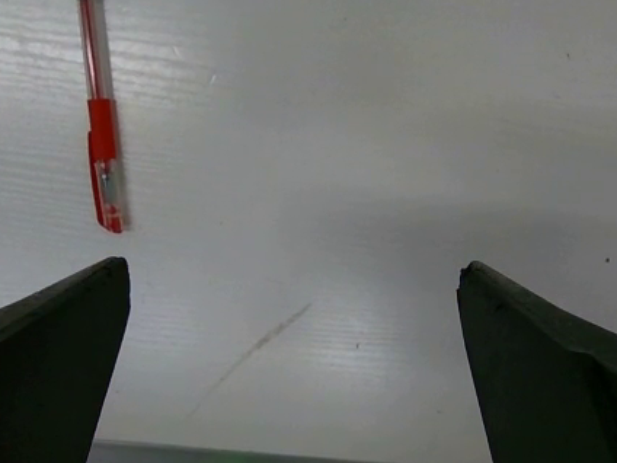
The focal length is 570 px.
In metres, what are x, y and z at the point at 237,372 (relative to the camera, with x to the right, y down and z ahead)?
(-0.037, 0.074, 0.308)

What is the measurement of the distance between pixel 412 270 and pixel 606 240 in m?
0.103

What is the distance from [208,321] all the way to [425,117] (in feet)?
0.500

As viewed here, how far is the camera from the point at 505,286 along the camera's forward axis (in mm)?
122

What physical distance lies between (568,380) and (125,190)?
0.794 ft

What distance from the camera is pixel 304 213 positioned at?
29.0cm

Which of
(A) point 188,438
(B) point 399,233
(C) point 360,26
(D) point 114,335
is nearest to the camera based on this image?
(D) point 114,335

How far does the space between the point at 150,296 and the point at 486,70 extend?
0.204 m

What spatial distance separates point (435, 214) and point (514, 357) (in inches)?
7.35

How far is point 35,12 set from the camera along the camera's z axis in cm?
26.6

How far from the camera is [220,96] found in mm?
276

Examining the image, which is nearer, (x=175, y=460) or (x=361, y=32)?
(x=361, y=32)

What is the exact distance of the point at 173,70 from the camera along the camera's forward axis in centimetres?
27.3

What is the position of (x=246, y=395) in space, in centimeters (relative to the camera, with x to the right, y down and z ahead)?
(-3.3, 8.7, 31.2)

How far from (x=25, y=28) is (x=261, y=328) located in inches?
7.39

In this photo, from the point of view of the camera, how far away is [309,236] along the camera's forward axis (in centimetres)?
29.2

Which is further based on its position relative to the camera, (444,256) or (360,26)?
(444,256)

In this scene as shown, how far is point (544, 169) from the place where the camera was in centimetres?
28.7

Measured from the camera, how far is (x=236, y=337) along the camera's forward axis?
0.997 ft

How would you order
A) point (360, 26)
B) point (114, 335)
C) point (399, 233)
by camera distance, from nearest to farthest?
point (114, 335) < point (360, 26) < point (399, 233)

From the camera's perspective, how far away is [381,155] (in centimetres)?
28.4

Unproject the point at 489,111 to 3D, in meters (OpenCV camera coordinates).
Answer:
(0.090, -0.060, 0.280)

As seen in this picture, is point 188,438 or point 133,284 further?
point 188,438
